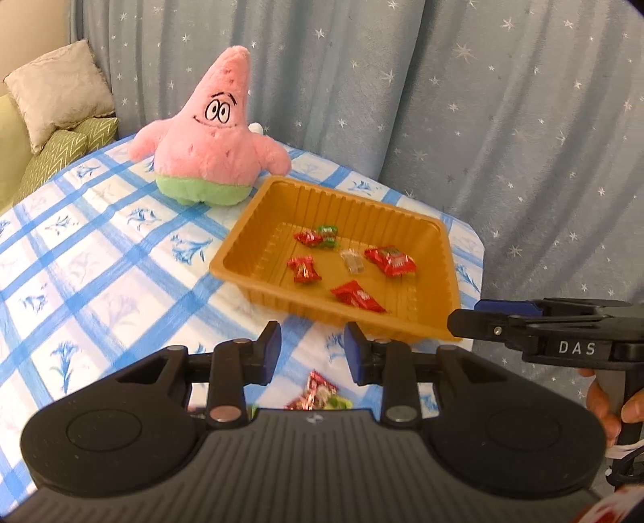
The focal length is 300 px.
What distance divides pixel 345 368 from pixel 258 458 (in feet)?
0.91

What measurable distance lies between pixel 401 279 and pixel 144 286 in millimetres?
347

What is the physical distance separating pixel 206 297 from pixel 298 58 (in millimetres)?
610

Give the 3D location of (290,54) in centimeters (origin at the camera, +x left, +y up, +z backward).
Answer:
(5.8, 48.4, -61.0)

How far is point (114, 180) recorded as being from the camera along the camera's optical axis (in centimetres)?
46.5

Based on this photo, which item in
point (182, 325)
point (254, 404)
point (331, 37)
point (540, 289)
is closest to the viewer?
point (254, 404)

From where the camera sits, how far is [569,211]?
1.579 ft

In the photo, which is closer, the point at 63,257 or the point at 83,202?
the point at 63,257

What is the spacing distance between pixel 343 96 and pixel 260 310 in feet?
1.45

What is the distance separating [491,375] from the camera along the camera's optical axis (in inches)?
2.80

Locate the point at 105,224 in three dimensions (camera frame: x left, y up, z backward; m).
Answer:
(0.329, 0.048, -0.389)

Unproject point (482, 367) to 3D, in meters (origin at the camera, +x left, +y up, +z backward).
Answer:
(-0.051, -0.034, -0.076)

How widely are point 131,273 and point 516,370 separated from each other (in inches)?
39.95

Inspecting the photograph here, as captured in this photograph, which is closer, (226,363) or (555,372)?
(226,363)

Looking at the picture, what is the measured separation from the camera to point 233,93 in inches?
14.72

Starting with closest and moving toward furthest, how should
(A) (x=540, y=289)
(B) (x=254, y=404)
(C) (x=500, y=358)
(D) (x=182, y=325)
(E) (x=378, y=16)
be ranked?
(B) (x=254, y=404) → (D) (x=182, y=325) → (E) (x=378, y=16) → (A) (x=540, y=289) → (C) (x=500, y=358)

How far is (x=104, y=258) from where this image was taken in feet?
1.14

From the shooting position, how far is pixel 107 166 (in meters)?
0.49

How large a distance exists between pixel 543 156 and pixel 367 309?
1.529ft

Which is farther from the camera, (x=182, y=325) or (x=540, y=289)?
(x=540, y=289)

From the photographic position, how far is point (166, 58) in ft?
2.35

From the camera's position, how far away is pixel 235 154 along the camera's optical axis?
39.0cm

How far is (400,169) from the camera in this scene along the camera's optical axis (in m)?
0.66
